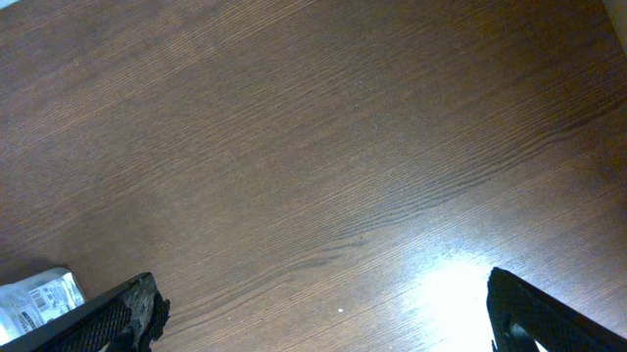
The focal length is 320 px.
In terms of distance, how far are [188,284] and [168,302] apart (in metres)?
0.032

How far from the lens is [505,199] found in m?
0.375

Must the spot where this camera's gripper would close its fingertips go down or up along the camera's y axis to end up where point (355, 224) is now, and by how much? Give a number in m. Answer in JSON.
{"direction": "down", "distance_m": 0.023}

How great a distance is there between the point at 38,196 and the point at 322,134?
0.335 metres

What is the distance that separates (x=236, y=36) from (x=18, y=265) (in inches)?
14.40

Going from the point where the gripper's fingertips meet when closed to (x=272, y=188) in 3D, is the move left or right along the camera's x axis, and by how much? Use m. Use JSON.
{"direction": "left", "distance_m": 0.043}

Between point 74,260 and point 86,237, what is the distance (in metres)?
0.031

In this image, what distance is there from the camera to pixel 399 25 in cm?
36.3

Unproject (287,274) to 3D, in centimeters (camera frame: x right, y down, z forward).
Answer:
(-2.7, 11.7, 37.3)

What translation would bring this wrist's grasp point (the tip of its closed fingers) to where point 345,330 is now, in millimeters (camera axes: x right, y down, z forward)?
(42, 151, 284)

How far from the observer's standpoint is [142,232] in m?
0.367

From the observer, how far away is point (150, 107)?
361 mm

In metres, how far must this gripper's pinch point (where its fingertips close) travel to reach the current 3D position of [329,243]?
0.283

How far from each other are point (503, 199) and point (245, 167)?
0.306 m

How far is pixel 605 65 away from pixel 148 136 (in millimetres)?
539

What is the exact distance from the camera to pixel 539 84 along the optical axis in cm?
36.9

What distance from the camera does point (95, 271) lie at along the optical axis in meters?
0.367

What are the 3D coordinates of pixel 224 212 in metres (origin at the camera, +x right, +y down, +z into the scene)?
(-0.099, 0.044, 0.368)

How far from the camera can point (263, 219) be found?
0.370m

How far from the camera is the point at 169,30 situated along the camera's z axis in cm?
35.9

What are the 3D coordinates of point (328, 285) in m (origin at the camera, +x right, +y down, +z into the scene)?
(0.021, 0.131, 0.375)

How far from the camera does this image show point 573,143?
0.373 m
